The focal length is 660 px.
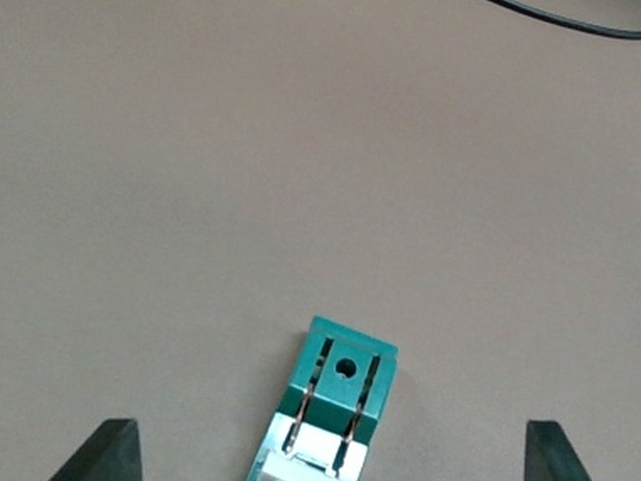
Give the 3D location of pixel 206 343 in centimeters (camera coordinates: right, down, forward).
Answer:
(-5.4, 4.9, 32.5)

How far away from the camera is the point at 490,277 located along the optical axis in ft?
1.198

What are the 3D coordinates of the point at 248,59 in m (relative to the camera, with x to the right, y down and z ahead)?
(-0.045, -0.116, 0.422)

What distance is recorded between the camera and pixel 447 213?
15.11 inches

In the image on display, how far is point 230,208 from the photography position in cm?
36.5

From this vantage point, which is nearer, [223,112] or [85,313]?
[85,313]

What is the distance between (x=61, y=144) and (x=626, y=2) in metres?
0.449

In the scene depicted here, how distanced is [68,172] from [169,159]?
52mm

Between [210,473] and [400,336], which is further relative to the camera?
[400,336]

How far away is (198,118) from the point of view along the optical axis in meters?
0.392

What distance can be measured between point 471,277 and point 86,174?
0.217 meters

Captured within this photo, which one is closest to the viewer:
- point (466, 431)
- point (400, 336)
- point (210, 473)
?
point (210, 473)

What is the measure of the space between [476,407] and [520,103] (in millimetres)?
221

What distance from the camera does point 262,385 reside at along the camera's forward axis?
0.318 meters

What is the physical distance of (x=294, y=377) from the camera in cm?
28.0

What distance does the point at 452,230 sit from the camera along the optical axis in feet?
1.241

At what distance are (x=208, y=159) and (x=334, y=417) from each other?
175mm

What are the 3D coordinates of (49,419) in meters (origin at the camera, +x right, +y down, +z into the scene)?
(-0.116, 0.077, 0.298)

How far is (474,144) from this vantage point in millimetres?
415

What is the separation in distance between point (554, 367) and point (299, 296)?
14.2 centimetres

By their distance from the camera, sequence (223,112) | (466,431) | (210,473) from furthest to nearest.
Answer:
(223,112), (466,431), (210,473)

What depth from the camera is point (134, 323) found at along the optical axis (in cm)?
32.5
